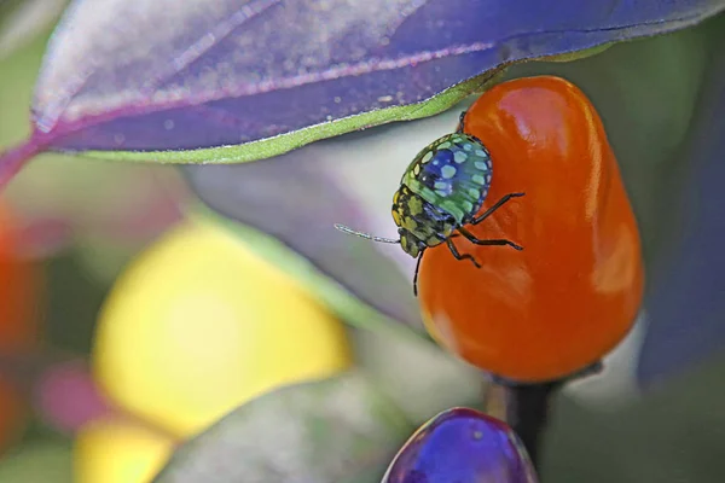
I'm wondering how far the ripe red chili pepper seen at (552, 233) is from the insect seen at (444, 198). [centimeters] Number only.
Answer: 0.9
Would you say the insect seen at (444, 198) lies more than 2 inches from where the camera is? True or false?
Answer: true
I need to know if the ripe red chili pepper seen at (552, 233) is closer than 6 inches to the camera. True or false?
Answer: true
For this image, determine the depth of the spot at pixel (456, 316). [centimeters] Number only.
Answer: 8.8
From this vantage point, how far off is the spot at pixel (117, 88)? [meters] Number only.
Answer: 0.080
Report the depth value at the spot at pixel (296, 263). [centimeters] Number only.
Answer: 11.9
